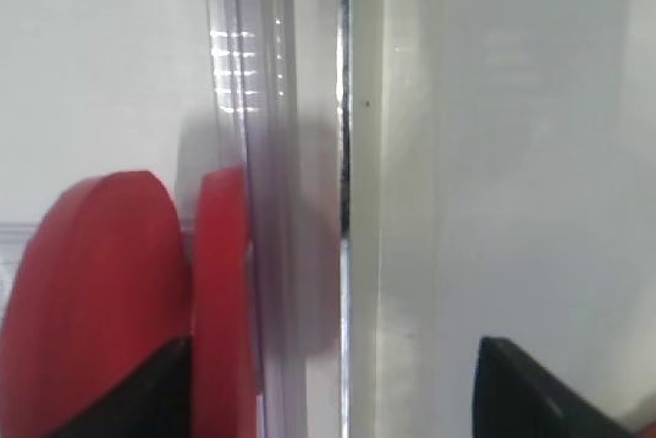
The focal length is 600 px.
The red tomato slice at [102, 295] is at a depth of 117 millimeters.
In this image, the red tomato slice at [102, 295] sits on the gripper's left.
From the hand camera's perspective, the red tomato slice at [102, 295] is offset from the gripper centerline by 14 millimeters up.
